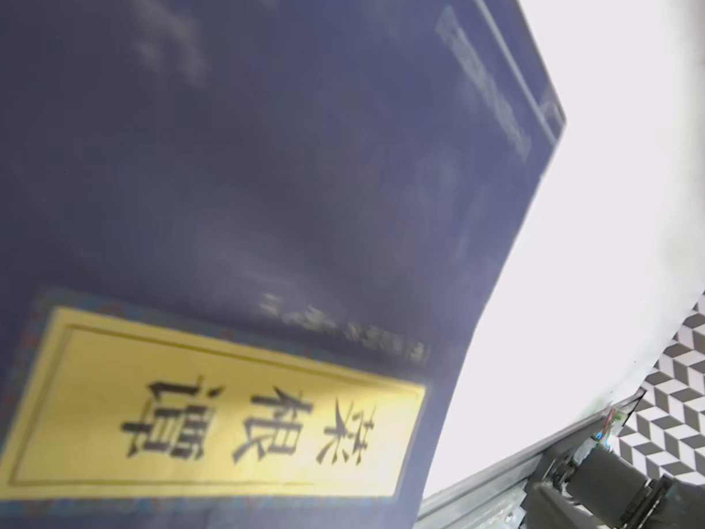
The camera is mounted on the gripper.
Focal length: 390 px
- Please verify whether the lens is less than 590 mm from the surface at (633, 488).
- yes
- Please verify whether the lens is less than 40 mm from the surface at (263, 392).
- no
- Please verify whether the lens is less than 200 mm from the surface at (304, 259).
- yes
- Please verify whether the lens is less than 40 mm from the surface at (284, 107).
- no
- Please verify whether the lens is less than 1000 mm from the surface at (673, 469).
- yes
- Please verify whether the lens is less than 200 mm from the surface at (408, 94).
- yes
